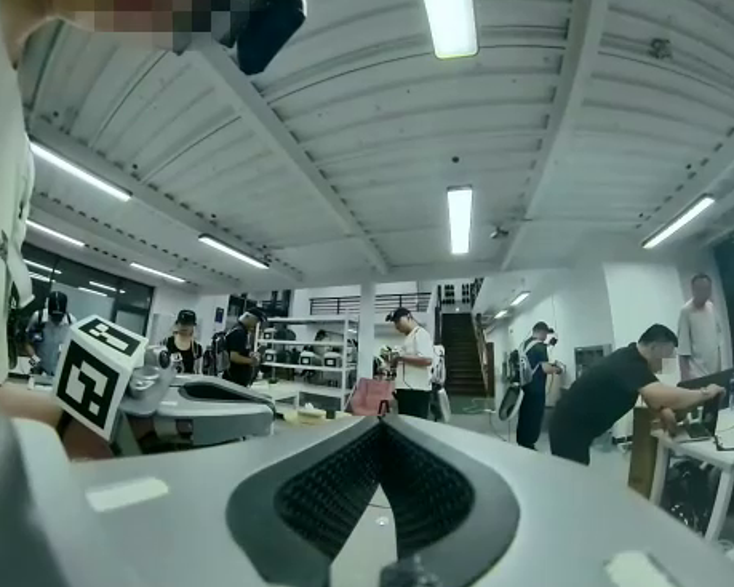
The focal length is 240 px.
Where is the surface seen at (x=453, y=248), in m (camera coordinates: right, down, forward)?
(0.971, -0.510, 2.596)

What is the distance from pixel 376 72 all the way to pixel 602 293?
352.2 cm

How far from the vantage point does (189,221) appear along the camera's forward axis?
269.6 cm

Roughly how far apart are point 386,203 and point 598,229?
2.872 metres

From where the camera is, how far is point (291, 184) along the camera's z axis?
7.585 feet

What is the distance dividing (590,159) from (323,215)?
2.853 m

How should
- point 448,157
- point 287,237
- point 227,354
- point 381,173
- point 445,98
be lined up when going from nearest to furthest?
point 445,98
point 448,157
point 381,173
point 227,354
point 287,237

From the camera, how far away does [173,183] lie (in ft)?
7.032

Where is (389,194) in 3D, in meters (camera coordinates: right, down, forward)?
(0.227, -1.041, 2.417)

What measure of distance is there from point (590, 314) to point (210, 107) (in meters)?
4.775

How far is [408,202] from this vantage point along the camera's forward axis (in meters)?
2.537

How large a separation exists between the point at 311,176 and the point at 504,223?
87.59 inches

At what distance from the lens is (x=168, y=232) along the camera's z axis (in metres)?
3.223

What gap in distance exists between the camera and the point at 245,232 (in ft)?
11.114

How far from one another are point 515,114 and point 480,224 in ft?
5.372

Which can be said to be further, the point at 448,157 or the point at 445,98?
the point at 448,157

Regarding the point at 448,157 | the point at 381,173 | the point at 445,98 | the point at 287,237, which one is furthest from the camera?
the point at 287,237

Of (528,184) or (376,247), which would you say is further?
(376,247)

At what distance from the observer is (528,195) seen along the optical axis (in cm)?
200.2

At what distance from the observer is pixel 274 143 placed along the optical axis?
157.1 centimetres

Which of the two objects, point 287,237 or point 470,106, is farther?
point 287,237

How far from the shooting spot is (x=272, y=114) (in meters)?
1.459

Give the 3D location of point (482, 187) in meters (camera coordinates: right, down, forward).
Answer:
(1.135, -1.061, 2.142)
